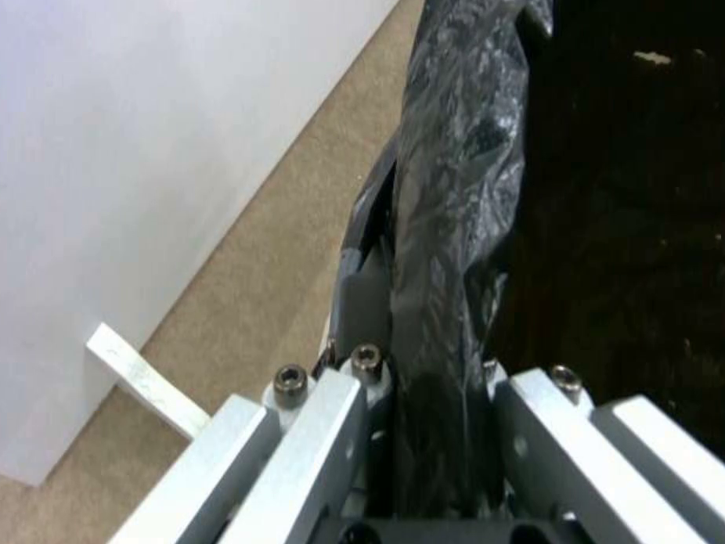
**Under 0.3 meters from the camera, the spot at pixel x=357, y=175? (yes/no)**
No.

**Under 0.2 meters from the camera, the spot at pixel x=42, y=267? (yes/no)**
No.

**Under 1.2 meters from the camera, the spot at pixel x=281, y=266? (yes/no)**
Yes.

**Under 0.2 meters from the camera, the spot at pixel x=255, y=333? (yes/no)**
No.

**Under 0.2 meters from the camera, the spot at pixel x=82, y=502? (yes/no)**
No.

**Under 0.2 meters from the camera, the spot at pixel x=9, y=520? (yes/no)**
No.

